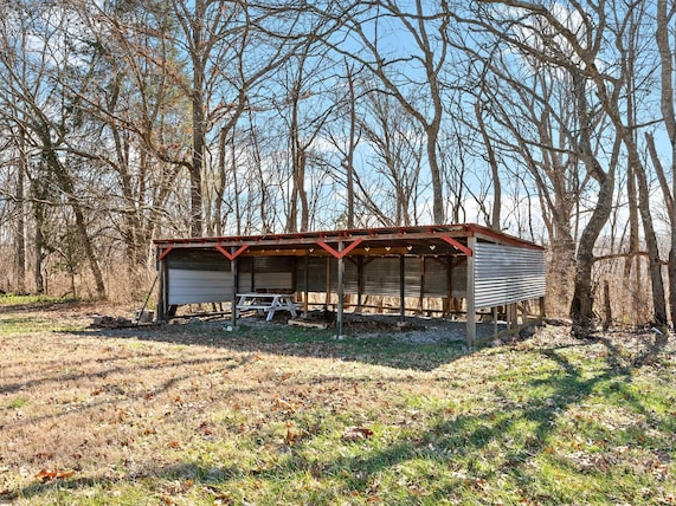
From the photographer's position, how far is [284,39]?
8.23 m

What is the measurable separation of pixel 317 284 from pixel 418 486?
11404mm

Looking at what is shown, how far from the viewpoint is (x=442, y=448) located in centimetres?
364

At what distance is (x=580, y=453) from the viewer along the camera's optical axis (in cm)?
355

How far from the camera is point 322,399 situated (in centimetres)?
493

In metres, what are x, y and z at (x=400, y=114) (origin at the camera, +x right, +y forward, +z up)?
(2.97, 22.34, 6.56)

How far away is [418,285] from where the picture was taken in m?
12.7

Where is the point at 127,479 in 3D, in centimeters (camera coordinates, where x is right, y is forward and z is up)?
(-142, 322, -153)

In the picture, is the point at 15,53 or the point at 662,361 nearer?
the point at 662,361

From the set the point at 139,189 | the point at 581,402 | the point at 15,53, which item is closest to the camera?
the point at 581,402

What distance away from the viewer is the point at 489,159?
59.3ft

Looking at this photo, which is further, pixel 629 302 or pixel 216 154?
pixel 216 154

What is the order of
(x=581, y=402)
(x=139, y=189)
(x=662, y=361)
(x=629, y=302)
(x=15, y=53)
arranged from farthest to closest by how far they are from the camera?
(x=139, y=189)
(x=15, y=53)
(x=629, y=302)
(x=662, y=361)
(x=581, y=402)

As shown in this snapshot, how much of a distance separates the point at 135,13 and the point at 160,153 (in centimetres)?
419

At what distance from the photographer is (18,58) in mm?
15406

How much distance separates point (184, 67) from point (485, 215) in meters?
13.5

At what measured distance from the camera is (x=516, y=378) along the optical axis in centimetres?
595

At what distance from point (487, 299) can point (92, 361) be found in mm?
6496

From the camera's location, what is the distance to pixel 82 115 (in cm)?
1761

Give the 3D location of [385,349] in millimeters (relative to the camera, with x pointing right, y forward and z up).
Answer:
(848, 8464, -1723)

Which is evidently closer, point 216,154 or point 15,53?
point 15,53

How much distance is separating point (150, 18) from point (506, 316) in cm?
1328

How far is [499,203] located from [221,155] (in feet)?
34.9
